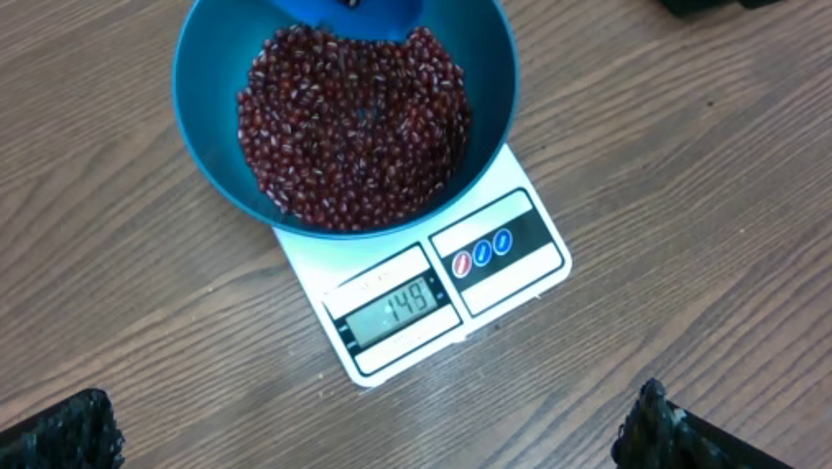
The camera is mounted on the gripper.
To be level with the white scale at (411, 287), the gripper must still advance 20 centimetres.
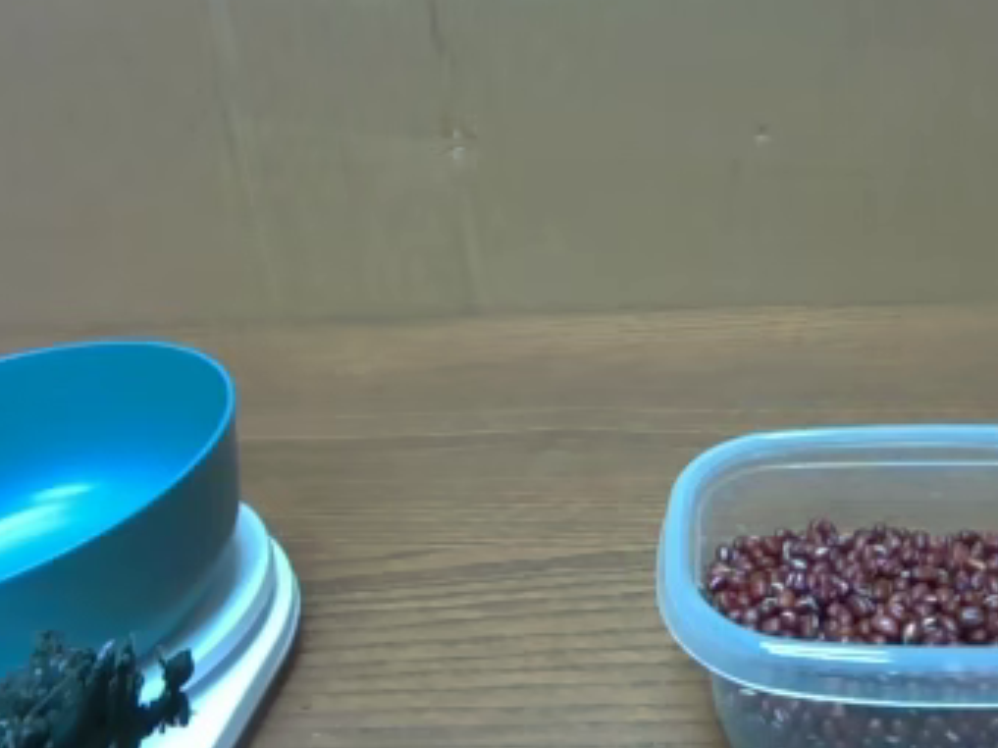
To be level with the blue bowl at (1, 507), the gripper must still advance 25 centimetres.
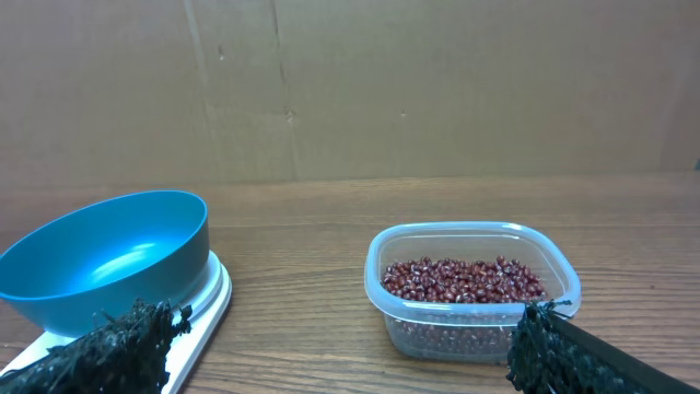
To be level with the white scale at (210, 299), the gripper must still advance 19 centimetres.
